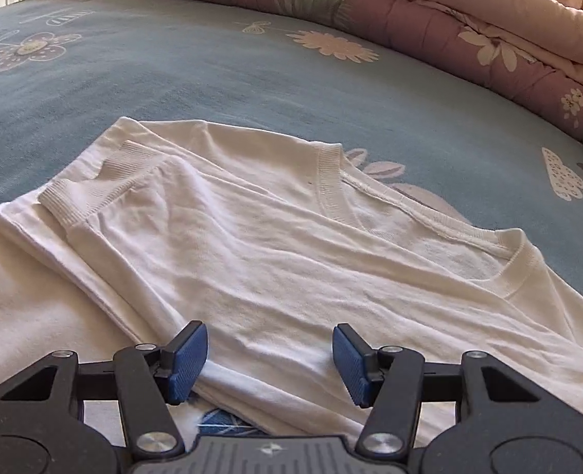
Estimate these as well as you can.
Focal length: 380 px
Please give distance of the ribbed cuff at (98, 197) from the blue flowered bedsheet at (180, 59). Roughly 28.8 centimeters
Farther one, the spot at (169, 210) or the spot at (42, 335)? The spot at (169, 210)
Please compare the blue flowered bedsheet at (180, 59) and the ribbed neckline at (428, 218) and say which is nearer to the camera. The ribbed neckline
Which of the spot at (468, 143) and the ribbed cuff at (98, 197) is the camera farther from? The spot at (468, 143)
Let me know the depth of the spot at (54, 77). Roughly 35.3 centimeters
Give me the depth of the spot at (568, 49). Roughly 51.1 centimeters
Work out whether the spot at (553, 284) or the spot at (158, 47) is the more distant one. The spot at (158, 47)
